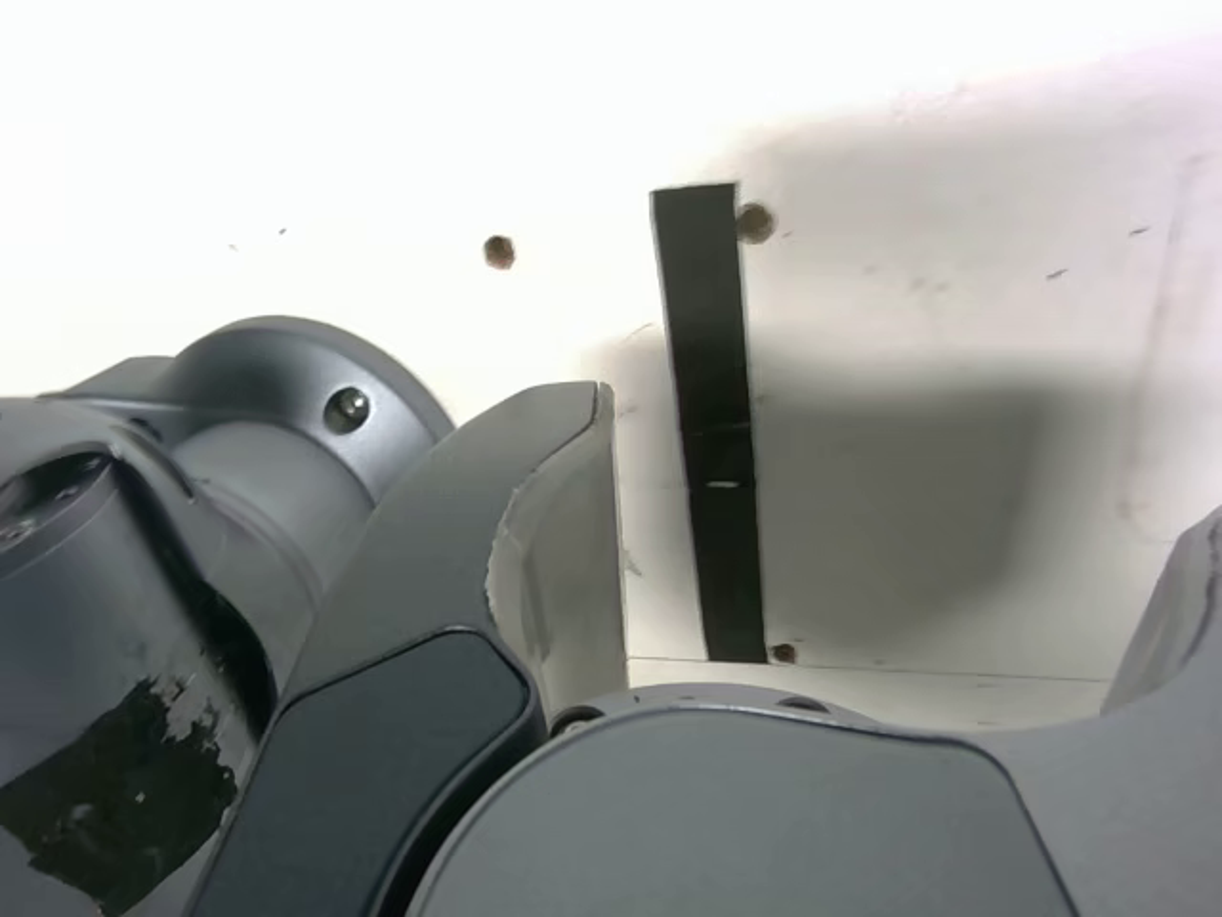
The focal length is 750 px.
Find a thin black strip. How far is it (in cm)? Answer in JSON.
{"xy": [694, 218], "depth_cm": 17.5}
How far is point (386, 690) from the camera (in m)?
0.069
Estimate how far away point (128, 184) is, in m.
0.201
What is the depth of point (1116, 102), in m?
0.147
